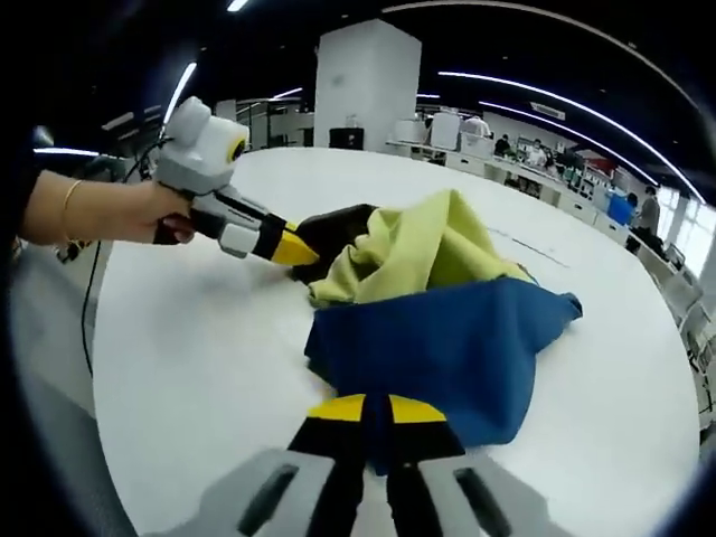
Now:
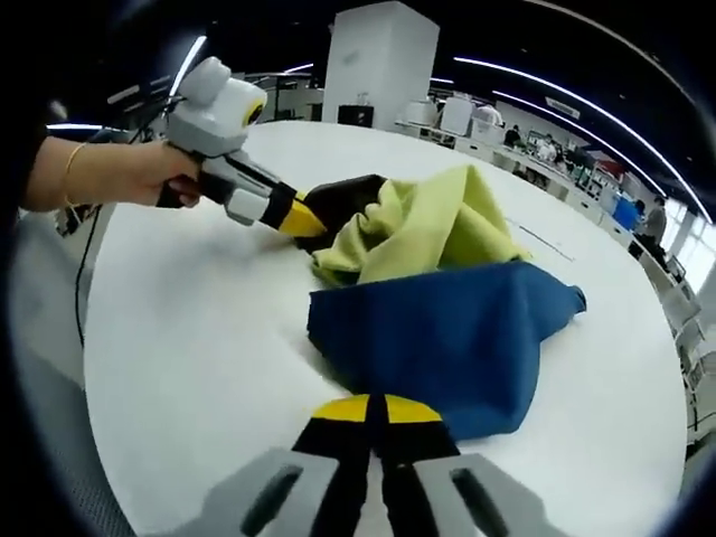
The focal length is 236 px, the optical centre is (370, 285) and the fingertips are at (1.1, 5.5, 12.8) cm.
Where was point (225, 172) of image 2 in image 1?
[214, 209]
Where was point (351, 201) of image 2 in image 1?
[344, 230]
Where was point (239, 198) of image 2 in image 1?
[231, 233]
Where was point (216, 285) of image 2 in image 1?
[217, 318]
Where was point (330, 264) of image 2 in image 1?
[326, 295]
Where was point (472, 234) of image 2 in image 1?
[457, 255]
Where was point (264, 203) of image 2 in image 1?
[255, 235]
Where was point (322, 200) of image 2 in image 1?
[314, 231]
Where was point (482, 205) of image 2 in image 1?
[466, 226]
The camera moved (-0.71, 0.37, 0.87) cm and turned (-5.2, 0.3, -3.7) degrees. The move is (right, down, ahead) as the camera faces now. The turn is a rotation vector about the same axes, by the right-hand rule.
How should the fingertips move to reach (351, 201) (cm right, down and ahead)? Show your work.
In image 1: (344, 230)
Lens distortion: small
With the camera's turn undone = (344, 230) rotated by (5.2, -0.3, 3.7) degrees = (346, 205)
Shift in x = 346 - 351 = -5 px, too small to triangulate
Depth ≈ 19.6 cm
Right of the camera ≈ -1.6 cm
Down from the camera ≈ -7.3 cm
Offset = (right, down, depth) - fingertips = (-1.6, -7.3, 19.6) - (1.1, 5.5, 12.8) = (-2.7, -12.8, 6.8) cm
Between the fingers? no
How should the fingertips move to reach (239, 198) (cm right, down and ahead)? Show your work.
In image 1: (231, 233)
Lens distortion: too large to triangulate
Depth ≈ 15.1 cm
Right of the camera ≈ -9.9 cm
Down from the camera ≈ -6.7 cm
Offset = (right, down, depth) - fingertips = (-9.9, -6.7, 15.1) - (1.1, 5.5, 12.8) = (-11.0, -12.2, 2.3) cm
Between the fingers? no
